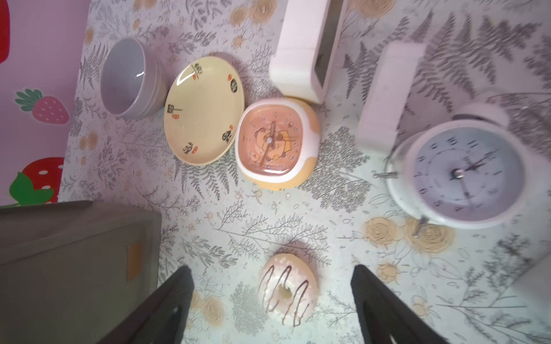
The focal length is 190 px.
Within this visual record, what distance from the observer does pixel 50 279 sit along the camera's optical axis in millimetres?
203

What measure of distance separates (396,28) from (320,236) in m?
0.230

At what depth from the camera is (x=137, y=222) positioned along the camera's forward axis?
0.296 metres

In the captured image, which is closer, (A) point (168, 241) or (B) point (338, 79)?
(B) point (338, 79)

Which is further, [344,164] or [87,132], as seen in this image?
[87,132]

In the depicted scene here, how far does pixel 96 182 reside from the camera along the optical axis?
1.365 feet

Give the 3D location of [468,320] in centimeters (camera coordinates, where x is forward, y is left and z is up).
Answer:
(17.3, -17.6, -12.7)

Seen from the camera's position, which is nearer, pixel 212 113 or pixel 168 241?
pixel 212 113

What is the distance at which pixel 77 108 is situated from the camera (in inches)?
18.26

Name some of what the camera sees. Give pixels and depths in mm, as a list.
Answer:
- yellow plate (204, 110): 304 mm
- round white clock (455, 173): 145 mm

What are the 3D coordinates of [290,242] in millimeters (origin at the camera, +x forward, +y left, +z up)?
(241, -23, -85)

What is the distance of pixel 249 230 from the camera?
26.5cm

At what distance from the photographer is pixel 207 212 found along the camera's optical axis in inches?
11.60

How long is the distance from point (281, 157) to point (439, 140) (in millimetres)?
141

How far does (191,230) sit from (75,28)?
60.8 cm

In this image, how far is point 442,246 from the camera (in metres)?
0.183

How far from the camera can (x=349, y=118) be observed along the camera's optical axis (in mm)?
221

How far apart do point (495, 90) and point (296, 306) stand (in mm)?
270
